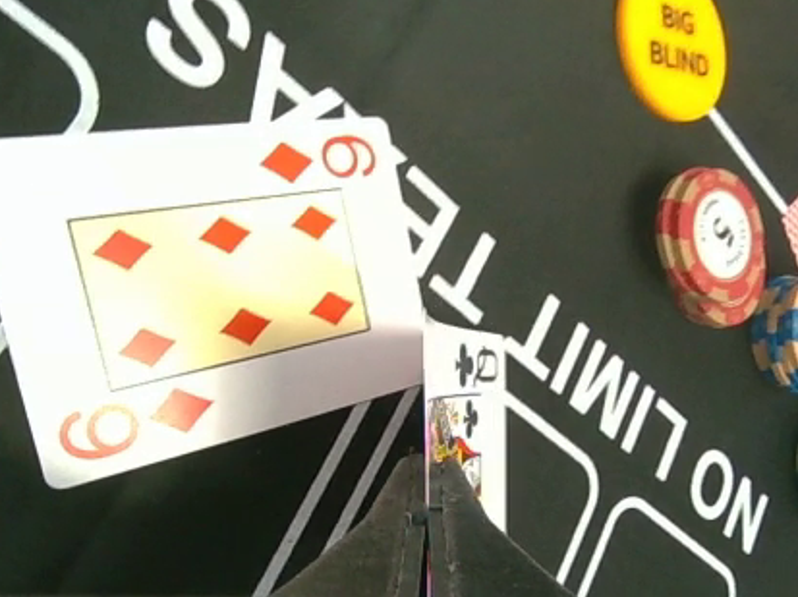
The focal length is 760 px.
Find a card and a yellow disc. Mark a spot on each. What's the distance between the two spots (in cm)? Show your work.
Card: at (205, 286), depth ≈ 15.3 cm
Yellow disc: at (669, 26), depth ≈ 23.1 cm
Gap across the image ≈ 14.8 cm
Depth gap = 23.1 - 15.3 = 7.8 cm
Straight-line distance = sqrt(gap across the image^2 + depth gap^2) = sqrt(14.8^2 + 7.8^2) = 16.7 cm
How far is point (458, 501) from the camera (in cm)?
11.8
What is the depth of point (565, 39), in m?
0.21
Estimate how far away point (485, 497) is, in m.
0.19
